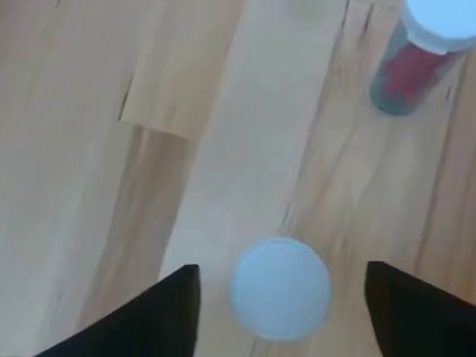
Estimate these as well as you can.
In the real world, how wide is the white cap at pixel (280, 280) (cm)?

2.5

